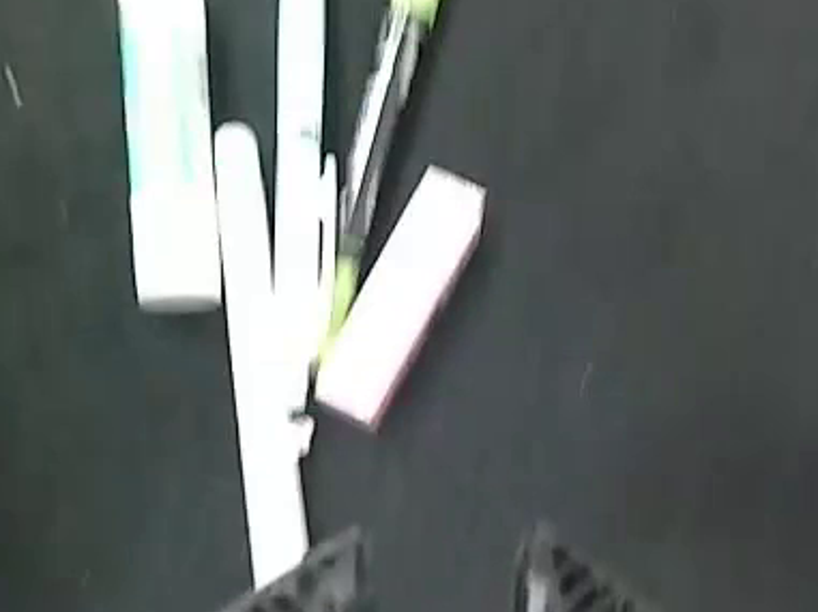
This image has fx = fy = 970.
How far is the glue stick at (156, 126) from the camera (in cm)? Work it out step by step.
Actual span ≈ 2.1 cm
Edge pixels: (124, 129), (212, 123)
Span in the image = √((212 − 124)² + (129 − 123)²) = 88 px
Distance = focal length × actual span / span in the image = 970 × 2.1 / 88 = 23.1 cm
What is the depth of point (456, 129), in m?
0.259
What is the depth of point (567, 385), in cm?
25.4
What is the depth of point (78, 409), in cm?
24.6
